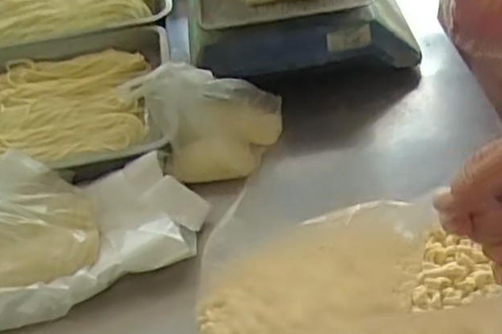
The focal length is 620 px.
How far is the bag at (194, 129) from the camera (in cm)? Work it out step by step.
Endpoints: (121, 98), (279, 98)
True span: about 20.1 cm
Span in pixels = 279 - 121 = 158 px
Distance from the camera = focal length * true span / span in pixels = 620 * 20.1 / 158 = 78.9 cm
